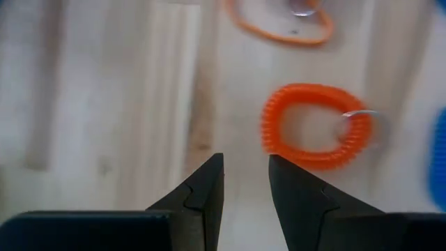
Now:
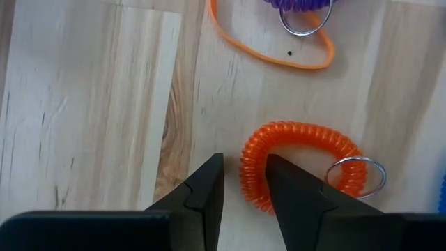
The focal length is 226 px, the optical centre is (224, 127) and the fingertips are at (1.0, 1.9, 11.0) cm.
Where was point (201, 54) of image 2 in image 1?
[220, 38]
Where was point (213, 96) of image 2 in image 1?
[231, 74]
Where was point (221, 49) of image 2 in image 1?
[237, 35]
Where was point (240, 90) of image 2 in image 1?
[253, 66]
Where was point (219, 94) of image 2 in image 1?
[236, 72]
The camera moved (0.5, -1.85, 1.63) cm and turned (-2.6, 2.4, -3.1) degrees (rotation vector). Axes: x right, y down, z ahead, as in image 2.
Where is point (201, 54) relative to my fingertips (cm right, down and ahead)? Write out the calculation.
Match in image 1: (220, 38)
Lens distortion: small
Without the rotation = (220, 38) rotated by (2.6, -2.4, 3.1) degrees = (216, 25)
Parallax in y = 25 − 54 = -29 px
Pixels from centre = 25 − 127 = -102 px
Depth = (focal length × move down − pixels from centre × move ahead) ÷ parallax = (226 × (-1.85) − (-102) × 1.63) ÷ (-29) = (-418.1 − (-166.26)) ÷ (-29) = -251.84 ÷ (-29) = 8.7 cm
Right of the camera = (x − centre x) × depth ÷ focal length = (201 − 224) × 8.7 ÷ 226 = -0.9 cm
Down from the camera = (y − centre y) × depth ÷ focal length = (54 − 127) × 8.7 ÷ 226 = -2.8 cm
From the fingertips = (right, down, depth) − fingertips = (-0.9, -2.8, 8.7) − (1.0, 1.9, 11.0) = (-1.9, -4.7, -2.3) cm
Is that point where the fingertips would close? no
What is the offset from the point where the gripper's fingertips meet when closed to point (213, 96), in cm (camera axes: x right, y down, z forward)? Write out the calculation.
Match in image 1: (231, 74)
Lens distortion: small
Without the rotation = (231, 74) rotated by (2.6, -2.4, 3.1) degrees = (225, 63)
Parallax in y = 63 − 96 = -33 px
Pixels from centre = 63 − 127 = -64 px
Depth = (focal length × move down − pixels from centre × move ahead) ÷ parallax = (226 × (-1.85) − (-64) × 1.63) ÷ (-33) = (-418.1 − (-104.32)) ÷ (-33) = -313.78 ÷ (-33) = 9.5 cm
Right of the camera = (x − centre x) × depth ÷ focal length = (213 − 224) × 9.5 ÷ 226 = -0.5 cm
Down from the camera = (y − centre y) × depth ÷ focal length = (96 − 127) × 9.5 ÷ 226 = -1.3 cm
From the fingertips = (right, down, depth) − fingertips = (-0.5, -1.3, 9.5) − (1.0, 1.9, 11.0) = (-1.5, -3.2, -1.5) cm
Is that point where the fingertips would close? no
